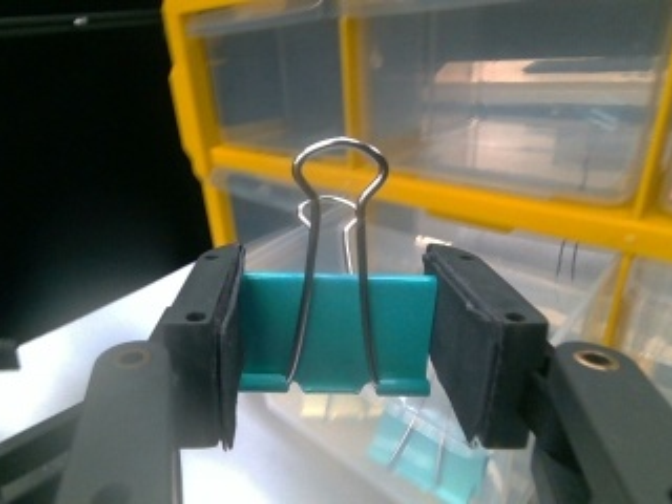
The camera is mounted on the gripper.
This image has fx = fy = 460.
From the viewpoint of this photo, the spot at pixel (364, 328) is 89 millimetres away.
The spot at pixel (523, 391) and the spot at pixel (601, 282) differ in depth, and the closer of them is the spot at pixel (523, 391).
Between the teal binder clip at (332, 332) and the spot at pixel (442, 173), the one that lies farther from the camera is the spot at pixel (442, 173).
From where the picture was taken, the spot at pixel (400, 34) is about 198 millimetres away.
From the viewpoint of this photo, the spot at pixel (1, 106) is 973 millimetres away.
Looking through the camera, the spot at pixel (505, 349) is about 71 millimetres away.
